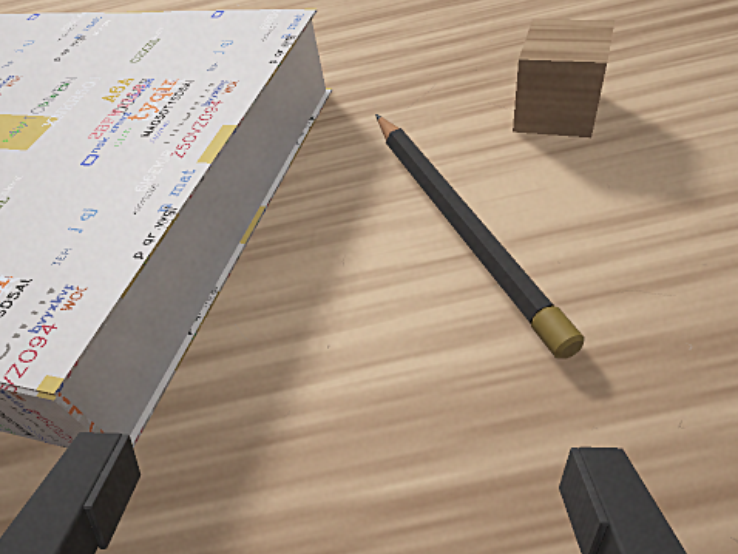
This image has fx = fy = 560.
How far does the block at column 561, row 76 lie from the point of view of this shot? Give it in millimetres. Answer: about 180 millimetres
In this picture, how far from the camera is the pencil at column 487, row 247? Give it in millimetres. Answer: about 154 millimetres
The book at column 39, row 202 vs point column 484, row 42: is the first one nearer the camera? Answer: yes
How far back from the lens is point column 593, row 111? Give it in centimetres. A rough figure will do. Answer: about 19 centimetres
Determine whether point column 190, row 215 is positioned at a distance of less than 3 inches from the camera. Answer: no
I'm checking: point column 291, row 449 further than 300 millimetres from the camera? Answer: no
